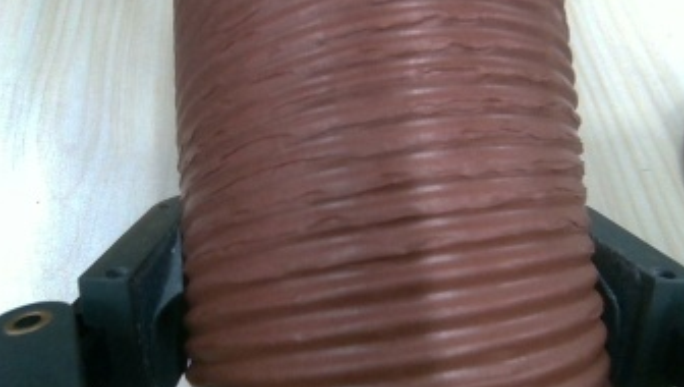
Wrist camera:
1. What's the camera depth reading for the point at column 538, row 62?
[1] 6.5 centimetres
[2] 12.6 centimetres
[1] 6.5 centimetres
2. Which of the point at column 70, row 78 or the point at column 55, row 278 is the shorter distance from the camera?
[1] the point at column 70, row 78
[2] the point at column 55, row 278
[2] the point at column 55, row 278
3. Is it the point at column 666, row 5 or the point at column 583, row 379 that's farther from the camera?
[1] the point at column 666, row 5
[2] the point at column 583, row 379
[1] the point at column 666, row 5
